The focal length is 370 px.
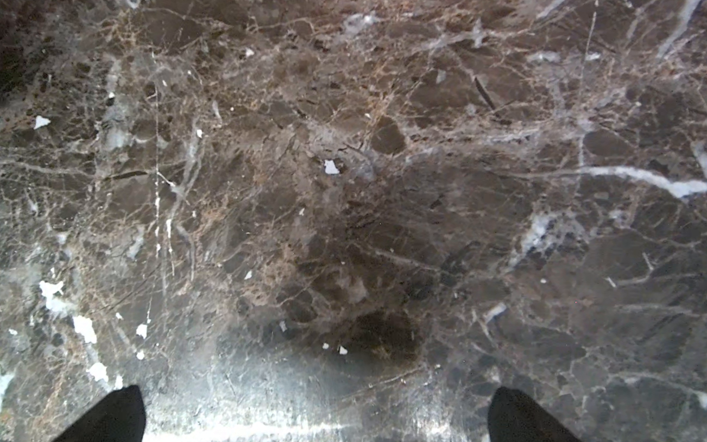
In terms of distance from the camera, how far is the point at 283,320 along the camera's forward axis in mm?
172

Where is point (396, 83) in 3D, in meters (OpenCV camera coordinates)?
(0.020, -0.062, 0.178)

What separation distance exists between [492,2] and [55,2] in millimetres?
225

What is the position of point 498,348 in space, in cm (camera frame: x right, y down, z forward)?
(6.4, 5.3, 17.7)

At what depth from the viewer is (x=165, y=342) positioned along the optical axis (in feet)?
0.55

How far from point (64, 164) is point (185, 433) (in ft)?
0.45

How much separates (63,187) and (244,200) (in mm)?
92

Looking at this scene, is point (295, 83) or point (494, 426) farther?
point (295, 83)

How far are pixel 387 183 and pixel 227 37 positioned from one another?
0.348ft

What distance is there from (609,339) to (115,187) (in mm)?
239

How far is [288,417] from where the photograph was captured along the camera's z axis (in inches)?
6.70

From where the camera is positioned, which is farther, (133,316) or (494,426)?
(133,316)

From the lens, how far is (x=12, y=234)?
6.48 inches

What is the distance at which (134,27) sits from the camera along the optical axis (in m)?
0.17

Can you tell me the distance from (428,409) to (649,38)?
19.2 cm

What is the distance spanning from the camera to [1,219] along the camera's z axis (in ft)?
0.54

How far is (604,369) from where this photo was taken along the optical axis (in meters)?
0.18

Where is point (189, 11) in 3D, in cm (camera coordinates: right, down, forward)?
(-8.5, -10.0, 17.4)

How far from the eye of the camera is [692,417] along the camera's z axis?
180 mm

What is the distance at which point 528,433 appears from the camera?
8.6cm
